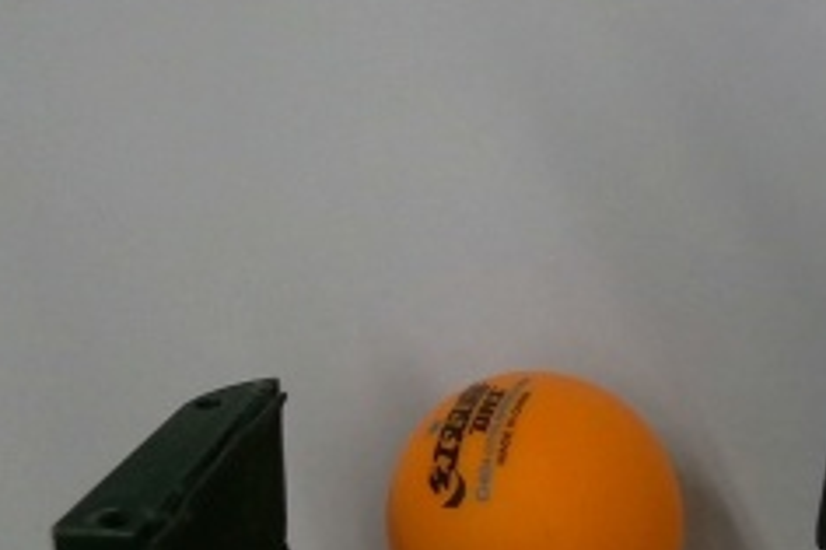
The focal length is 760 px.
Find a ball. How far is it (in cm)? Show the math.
Position in the image: (533, 516)
Edges: (386, 521), (680, 521)
Span in pixels = 680 − 386 = 294 px
Physical span ≈ 3.9 cm
Distance = focal length × physical span / span in pixels = 760 × 3.9 / 294 = 10.1 cm
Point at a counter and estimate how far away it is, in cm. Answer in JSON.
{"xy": [614, 159], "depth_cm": 14.2}
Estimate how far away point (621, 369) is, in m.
0.132
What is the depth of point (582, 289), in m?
0.136
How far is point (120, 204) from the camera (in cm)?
14.9
